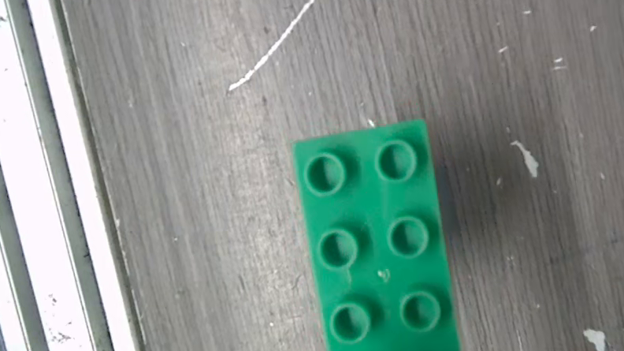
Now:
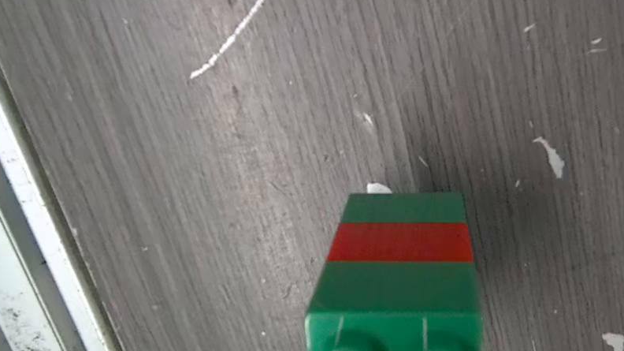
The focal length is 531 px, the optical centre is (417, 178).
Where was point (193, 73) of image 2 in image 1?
[232, 86]
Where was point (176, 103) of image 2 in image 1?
[215, 110]
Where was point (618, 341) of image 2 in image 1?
[599, 338]
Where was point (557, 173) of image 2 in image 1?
[532, 172]
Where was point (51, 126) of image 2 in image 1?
[113, 129]
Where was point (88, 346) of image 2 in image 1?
[113, 334]
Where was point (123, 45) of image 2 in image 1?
[179, 63]
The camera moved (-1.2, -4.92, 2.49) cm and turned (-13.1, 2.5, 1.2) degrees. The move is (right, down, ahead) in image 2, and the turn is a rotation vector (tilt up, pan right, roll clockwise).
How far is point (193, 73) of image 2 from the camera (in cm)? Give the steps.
Same point in image 1: (232, 86)
Lens distortion: small, but non-square pixels can throw off triangulation
Depth ≈ 17.6 cm
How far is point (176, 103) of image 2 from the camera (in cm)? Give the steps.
Same point in image 1: (215, 110)
Lens distortion: small
With the camera's turn undone = (215, 110) rotated by (13.1, -2.5, -1.2) degrees = (172, -17)
Disparity in y = -17 - 103 = -120 px
Pixels from centre = -17 - 178 = -195 px
Depth = (focal length · move down - pixels from centre · move ahead) / disparity = (531 · (-4.92) - (-195) · 2.49) / (-120) = (-2612.52 - (-485.55)) / (-120) = -2126.97 / (-120) = 17.7 cm
